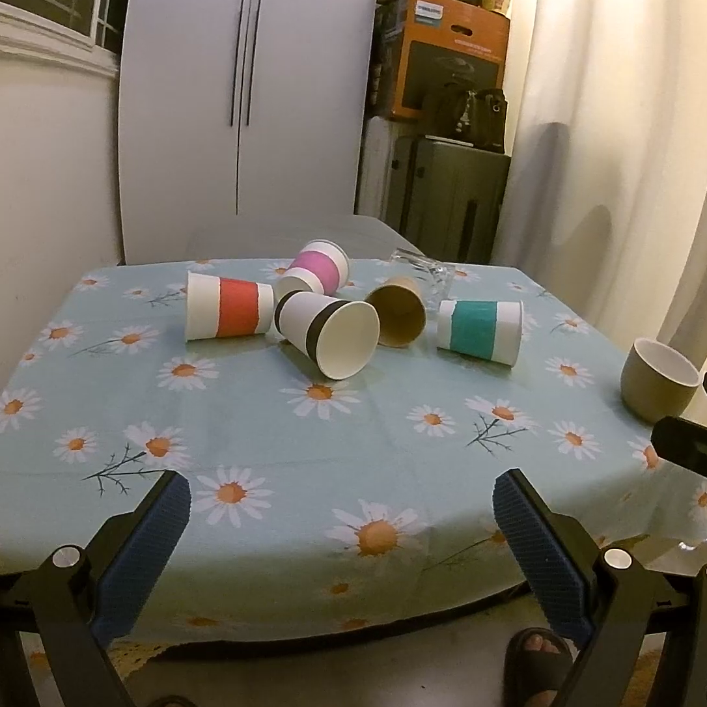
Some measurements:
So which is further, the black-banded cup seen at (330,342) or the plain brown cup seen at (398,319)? the plain brown cup
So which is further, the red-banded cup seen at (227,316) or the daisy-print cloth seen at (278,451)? the red-banded cup
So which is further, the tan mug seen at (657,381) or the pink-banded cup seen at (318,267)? the pink-banded cup
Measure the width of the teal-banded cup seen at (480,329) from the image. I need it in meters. about 0.063 m
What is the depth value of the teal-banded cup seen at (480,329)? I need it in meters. about 0.400 m
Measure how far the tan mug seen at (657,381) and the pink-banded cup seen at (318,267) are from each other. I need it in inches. about 15.9 in
